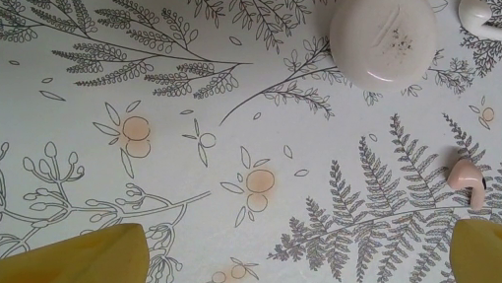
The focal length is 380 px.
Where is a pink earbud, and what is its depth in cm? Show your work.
Pixel: (465, 178)
Opposite edges: (453, 165), (484, 198)
Span in the image = sqrt((484 - 453)**2 + (198 - 165)**2) = 45 px
Physical span ~ 2.4 cm
Depth = focal length * physical span / span in the image = 380 * 2.4 / 45 = 20.3 cm
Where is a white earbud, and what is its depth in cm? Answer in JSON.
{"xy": [480, 16], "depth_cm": 18.4}
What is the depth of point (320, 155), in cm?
18.0
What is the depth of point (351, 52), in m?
0.160
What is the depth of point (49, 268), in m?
0.071
